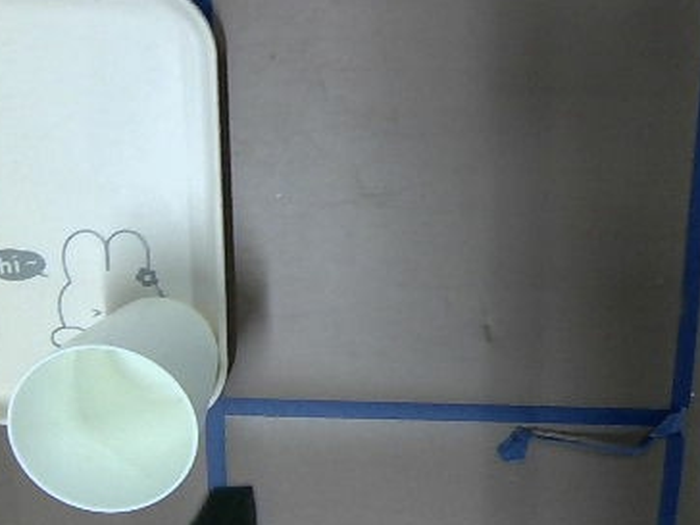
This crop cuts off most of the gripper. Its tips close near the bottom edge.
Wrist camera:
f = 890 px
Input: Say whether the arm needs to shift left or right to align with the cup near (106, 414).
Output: left
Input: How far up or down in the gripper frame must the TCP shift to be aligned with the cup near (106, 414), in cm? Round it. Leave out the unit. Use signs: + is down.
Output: 8
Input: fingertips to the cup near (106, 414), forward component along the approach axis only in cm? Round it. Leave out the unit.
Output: 26
